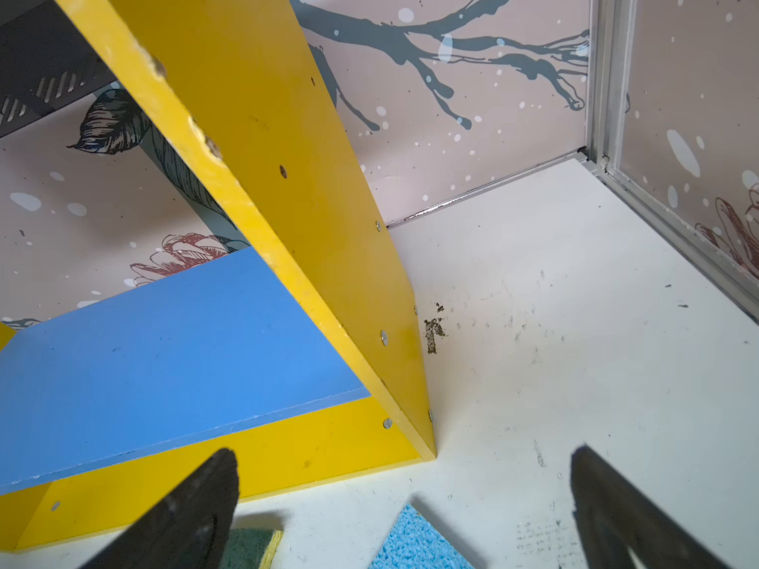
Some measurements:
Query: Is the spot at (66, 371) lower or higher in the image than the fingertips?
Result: In the image, the spot at (66, 371) appears higher than the fingertips.
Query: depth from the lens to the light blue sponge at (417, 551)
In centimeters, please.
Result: 26.1 cm from the camera.
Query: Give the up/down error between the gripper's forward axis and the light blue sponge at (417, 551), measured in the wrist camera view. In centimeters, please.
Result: Approximately 20.9 cm down.
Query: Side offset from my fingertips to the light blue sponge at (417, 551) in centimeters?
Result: Roughly 0.9 cm right for the light blue sponge at (417, 551).
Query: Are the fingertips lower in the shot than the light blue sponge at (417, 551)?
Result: No.
